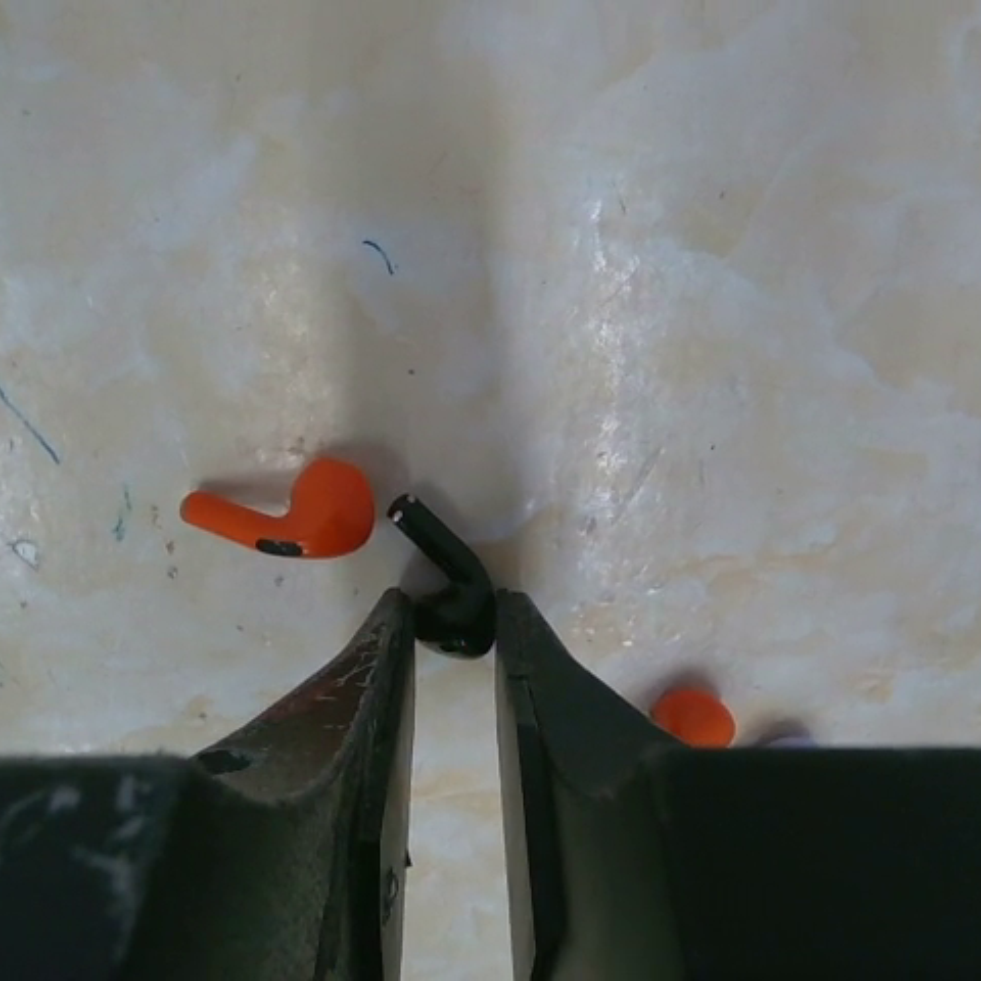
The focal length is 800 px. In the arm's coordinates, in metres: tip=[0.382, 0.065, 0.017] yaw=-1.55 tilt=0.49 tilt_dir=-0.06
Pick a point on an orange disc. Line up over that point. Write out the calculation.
Orange disc: pixel (695, 716)
Going straight down, the gripper lands at: (464, 605)
Offset right in the image ≈ 0.045 m
Offset up in the image ≈ -0.025 m
Image right, in the arm's axes = (cos(yaw), sin(yaw)) = (cos(-1.55), sin(-1.55)) = (0.021, -1.000)
Image up, in the arm's axes = (-sin(yaw), cos(yaw)) = (1.000, 0.021)
Move = offset right · image right + offset up · image up = 0.045 · (0.021, -1.000) + (-0.025) · (1.000, 0.021) = (-0.024, -0.046) m
New position = tip + move = (0.382, 0.065) + (-0.024, -0.046) = (0.358, 0.019) m
Distance to move = √((-0.024)² + (-0.046)²) = 0.052 m
Already lined up (within 0.02 m)? 0.052 ≥ 0.02, so no
